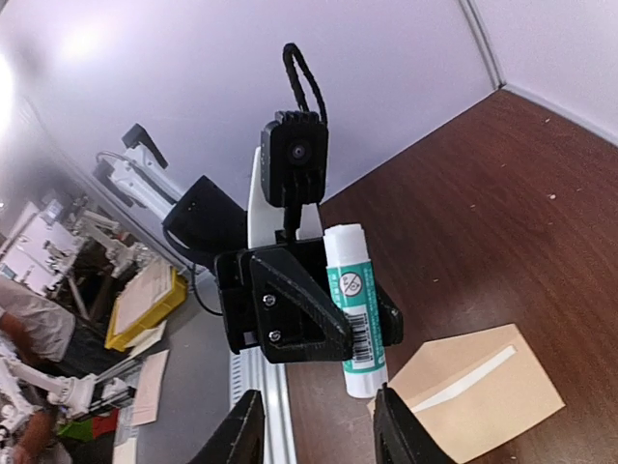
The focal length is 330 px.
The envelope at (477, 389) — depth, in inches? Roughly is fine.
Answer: 13 in.
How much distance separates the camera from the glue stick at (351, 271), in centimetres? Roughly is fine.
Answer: 13 cm.
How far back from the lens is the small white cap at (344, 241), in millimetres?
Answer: 135 mm.
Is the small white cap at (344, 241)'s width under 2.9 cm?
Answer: Yes.
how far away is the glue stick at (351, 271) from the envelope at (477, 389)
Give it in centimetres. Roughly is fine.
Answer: 32 cm.
